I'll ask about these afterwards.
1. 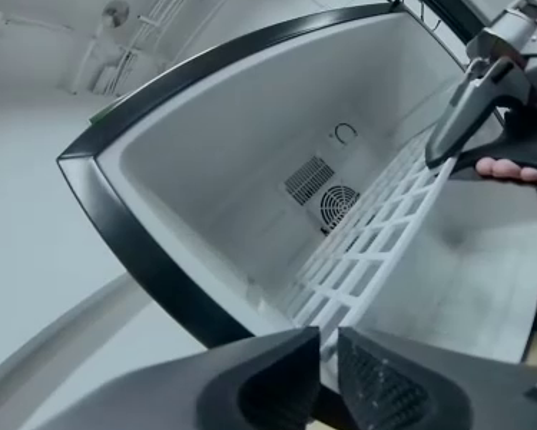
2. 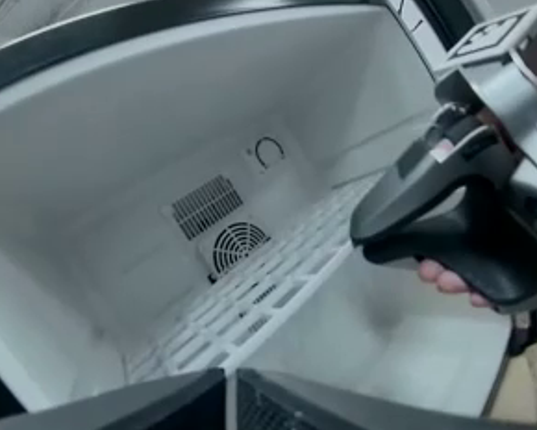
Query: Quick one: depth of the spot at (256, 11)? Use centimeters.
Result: From the viewpoint of this photo, the spot at (256, 11) is 15 cm away.
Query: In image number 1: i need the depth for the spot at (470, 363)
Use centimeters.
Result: Looking through the camera, the spot at (470, 363) is about 4 cm away.
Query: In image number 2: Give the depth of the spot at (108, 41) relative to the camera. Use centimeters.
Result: From where the picture was taken, the spot at (108, 41) is about 10 cm away.
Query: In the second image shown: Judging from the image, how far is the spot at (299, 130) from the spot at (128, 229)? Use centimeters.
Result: The straight-line distance between the spot at (299, 130) and the spot at (128, 229) is 27 cm.
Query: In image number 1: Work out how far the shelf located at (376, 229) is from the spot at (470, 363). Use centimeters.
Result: The real-world distance between the shelf located at (376, 229) and the spot at (470, 363) is approximately 12 cm.
